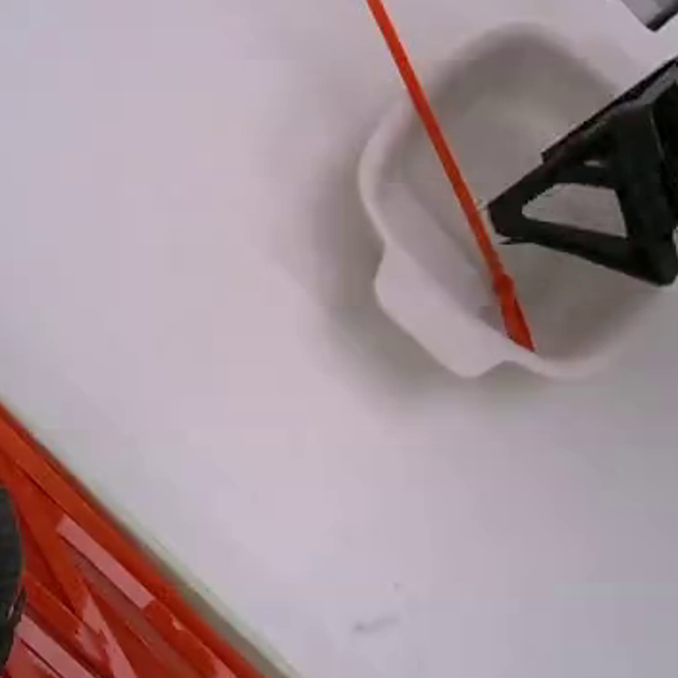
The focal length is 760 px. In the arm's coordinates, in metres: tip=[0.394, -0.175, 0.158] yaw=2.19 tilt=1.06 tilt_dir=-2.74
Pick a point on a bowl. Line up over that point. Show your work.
Bowl: at (417, 312)
Spot straight below the gripper: (191, 646)
Offset right in the image ≈ 0.068 m
Offset up in the image ≈ 0.115 m
Image right, in the arm's axes = (cos(yaw), sin(yaw)) = (cos(2.19), sin(2.19)) = (-0.580, 0.814)
Image up, in the arm's axes = (-sin(yaw), cos(yaw)) = (-0.814, -0.580)
Move = offset right · image right + offset up · image up = 0.068 · (-0.580, 0.814) + 0.115 · (-0.814, -0.580) = (-0.133, -0.011) m
New position = tip + move = (0.394, -0.175) + (-0.133, -0.011) = (0.261, -0.186) m
Distance to move = √((-0.133)² + (-0.011)²) = 0.133 m
Lined up before the move (within 0.02 m)? 0.133 ≥ 0.02, so no
